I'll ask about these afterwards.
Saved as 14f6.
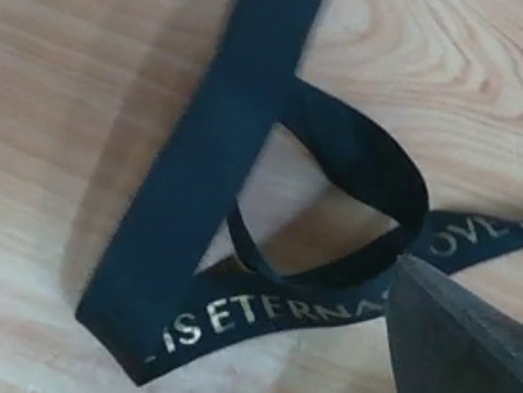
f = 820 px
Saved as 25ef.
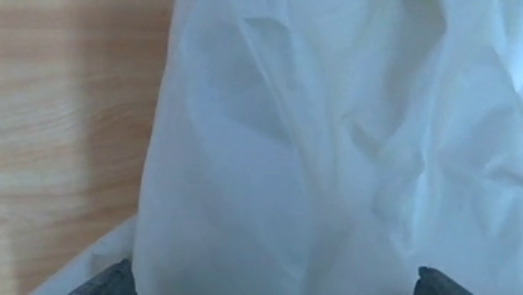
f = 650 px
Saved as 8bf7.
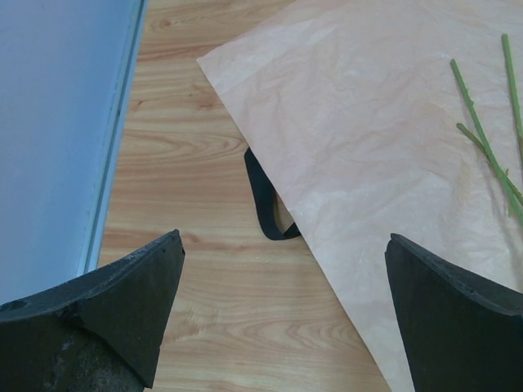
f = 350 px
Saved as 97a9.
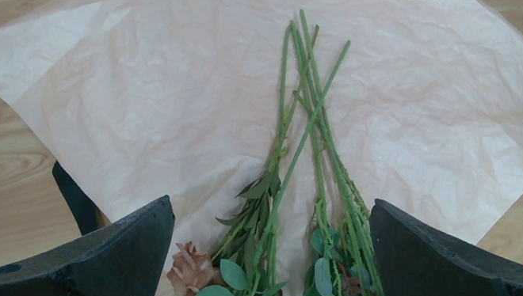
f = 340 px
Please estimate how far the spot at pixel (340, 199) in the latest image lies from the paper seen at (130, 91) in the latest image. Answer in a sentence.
A straight line from the spot at pixel (340, 199) in the latest image to the paper seen at (130, 91) in the latest image would be 0.256 m long.
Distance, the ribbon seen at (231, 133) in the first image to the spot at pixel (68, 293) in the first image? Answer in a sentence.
A string stretched from the ribbon seen at (231, 133) in the first image to the spot at pixel (68, 293) in the first image would measure 0.066 m.
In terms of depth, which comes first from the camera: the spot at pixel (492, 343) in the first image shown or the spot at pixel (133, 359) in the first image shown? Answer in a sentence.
When the spot at pixel (492, 343) in the first image shown and the spot at pixel (133, 359) in the first image shown are compared by distance to the camera, the closer is the spot at pixel (492, 343) in the first image shown.
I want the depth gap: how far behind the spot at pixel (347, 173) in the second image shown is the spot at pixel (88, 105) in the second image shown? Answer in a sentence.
Compared with the spot at pixel (347, 173) in the second image shown, the spot at pixel (88, 105) in the second image shown is farther from the lens by 0.050 m.
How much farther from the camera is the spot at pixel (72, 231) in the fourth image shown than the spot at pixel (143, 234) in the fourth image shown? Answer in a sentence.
Relative to the spot at pixel (143, 234) in the fourth image shown, the spot at pixel (72, 231) in the fourth image shown is further back by 0.233 m.
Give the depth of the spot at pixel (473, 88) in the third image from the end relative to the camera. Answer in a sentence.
The spot at pixel (473, 88) in the third image from the end appears at a camera distance of 0.161 m.
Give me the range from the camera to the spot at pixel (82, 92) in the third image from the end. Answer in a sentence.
Along the camera's viewing axis, the spot at pixel (82, 92) in the third image from the end is 0.195 m out.
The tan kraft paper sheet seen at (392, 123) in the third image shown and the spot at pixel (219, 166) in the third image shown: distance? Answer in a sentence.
Taking depth into account, the tan kraft paper sheet seen at (392, 123) in the third image shown and the spot at pixel (219, 166) in the third image shown are 0.198 m apart.
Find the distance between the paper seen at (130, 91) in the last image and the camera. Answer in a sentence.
Measured from the camera, the paper seen at (130, 91) in the last image is 0.376 m away.
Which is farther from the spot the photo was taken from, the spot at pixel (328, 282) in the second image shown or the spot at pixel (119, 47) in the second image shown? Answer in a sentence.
Out of the spot at pixel (328, 282) in the second image shown and the spot at pixel (119, 47) in the second image shown, the one further from the camera is the spot at pixel (119, 47) in the second image shown.
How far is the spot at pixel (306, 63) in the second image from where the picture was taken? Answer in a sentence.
The camera is separated from the spot at pixel (306, 63) in the second image by 0.140 m.
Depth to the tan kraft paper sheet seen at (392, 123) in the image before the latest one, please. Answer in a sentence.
The tan kraft paper sheet seen at (392, 123) in the image before the latest one appears at a camera distance of 0.370 m.
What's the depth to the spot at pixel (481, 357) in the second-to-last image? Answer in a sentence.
The depth of the spot at pixel (481, 357) in the second-to-last image is 0.073 m.
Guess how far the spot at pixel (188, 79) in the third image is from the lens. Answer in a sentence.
The spot at pixel (188, 79) in the third image lies at roughly 0.455 m from the camera.
